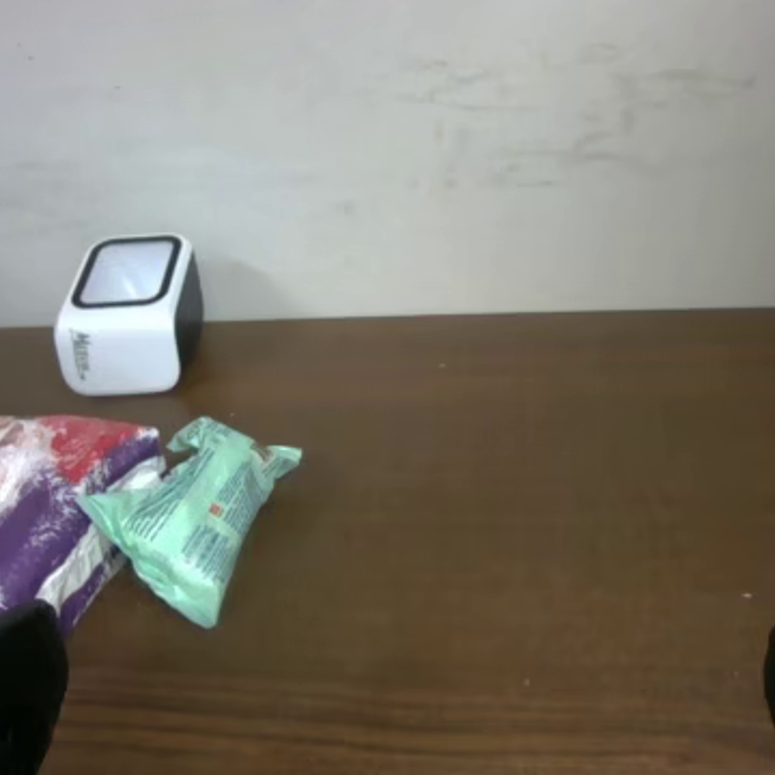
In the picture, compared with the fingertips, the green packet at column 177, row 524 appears higher.
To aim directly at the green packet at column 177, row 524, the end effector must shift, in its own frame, down.
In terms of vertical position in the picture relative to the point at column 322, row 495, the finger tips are further down.
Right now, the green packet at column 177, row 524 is 26.1 cm from the gripper tips.
